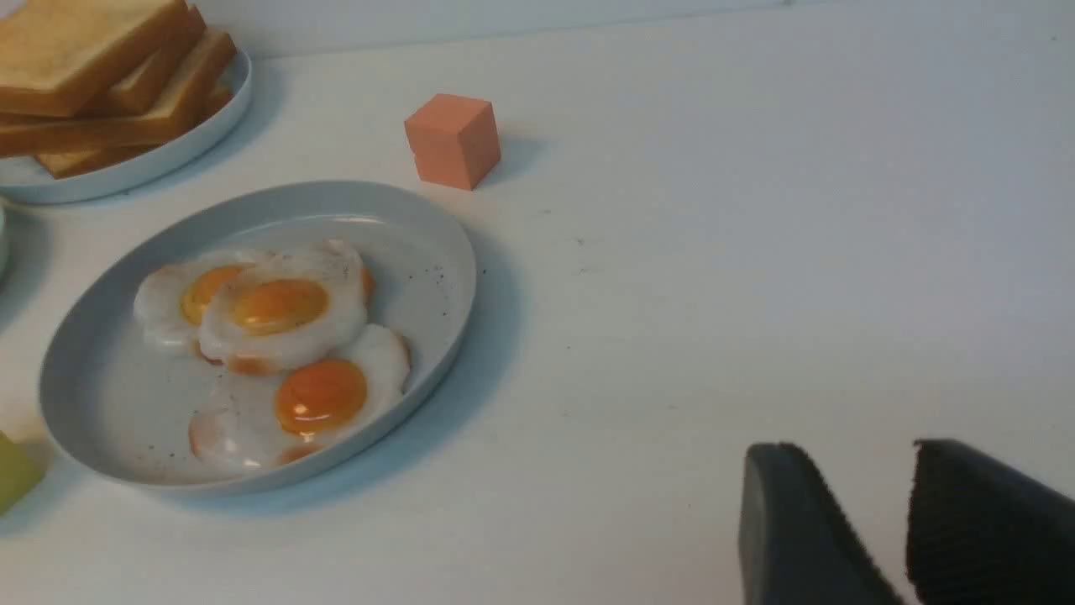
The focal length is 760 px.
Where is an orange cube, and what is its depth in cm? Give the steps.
Location: (453, 139)
Edges: (444, 94), (463, 189)
Size in pixels = √((463 − 444)² + (189 − 94)²) = 97 px
Actual size ≈ 5.3 cm
Distance = focal length × actual size / size in pixels = 760 × 5.3 / 97 = 41.5 cm
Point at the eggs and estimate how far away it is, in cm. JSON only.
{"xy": [282, 312], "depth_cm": 32.9}
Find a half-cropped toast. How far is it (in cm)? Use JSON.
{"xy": [102, 75], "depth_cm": 43.1}
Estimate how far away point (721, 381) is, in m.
0.300
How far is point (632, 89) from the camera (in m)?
0.470
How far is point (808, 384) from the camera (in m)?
0.294
